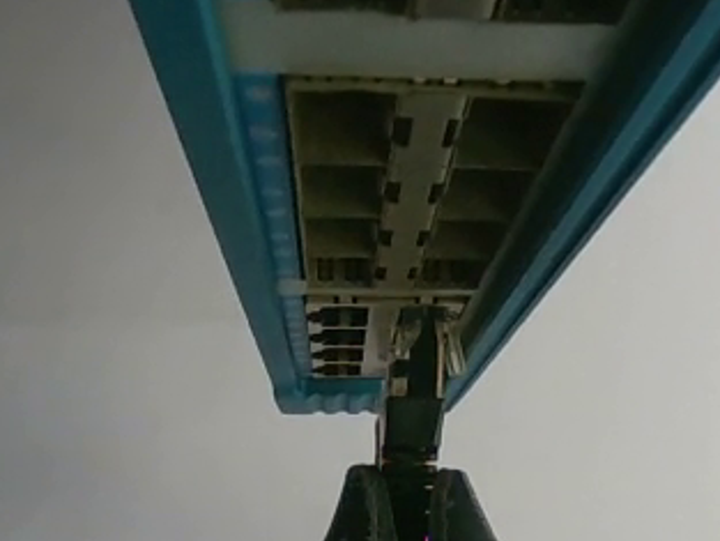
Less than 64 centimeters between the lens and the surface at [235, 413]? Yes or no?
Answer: Yes
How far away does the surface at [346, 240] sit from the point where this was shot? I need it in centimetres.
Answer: Depth: 11.0 centimeters.
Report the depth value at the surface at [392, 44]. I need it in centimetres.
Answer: 7.5 centimeters, roughly.
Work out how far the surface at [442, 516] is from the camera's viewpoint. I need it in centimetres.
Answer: About 11.5 centimeters.
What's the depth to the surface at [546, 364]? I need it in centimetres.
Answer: 35.6 centimeters, roughly.
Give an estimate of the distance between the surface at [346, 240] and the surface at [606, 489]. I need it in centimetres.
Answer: 28.8 centimeters
